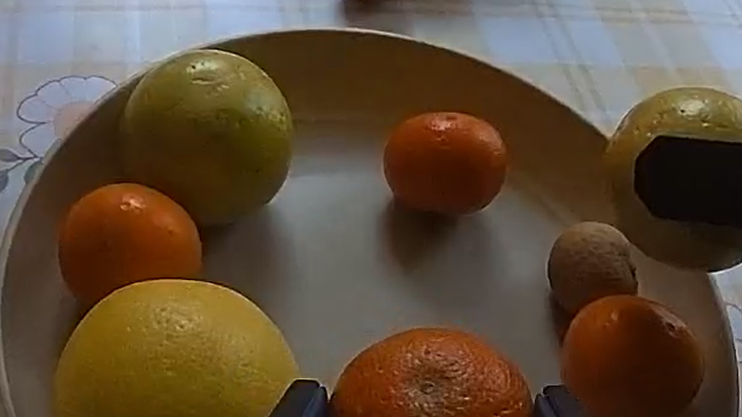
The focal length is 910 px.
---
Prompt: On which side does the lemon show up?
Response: left

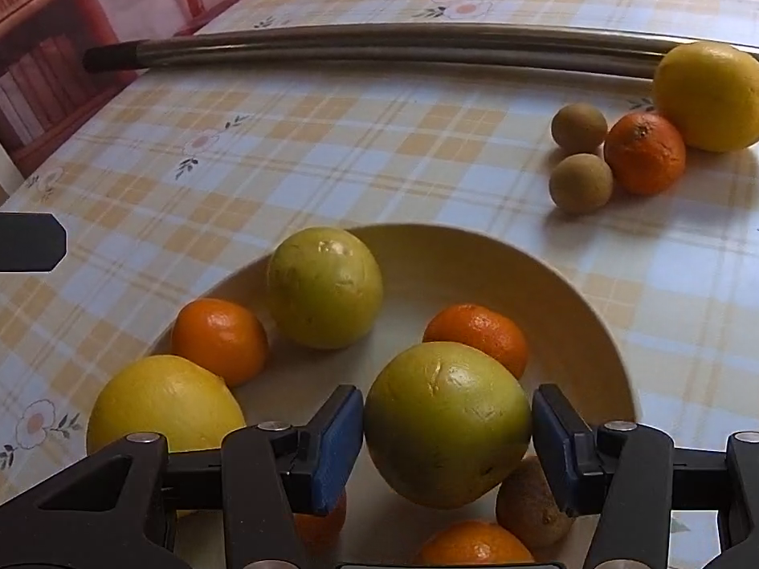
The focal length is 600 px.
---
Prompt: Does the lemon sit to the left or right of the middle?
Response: left

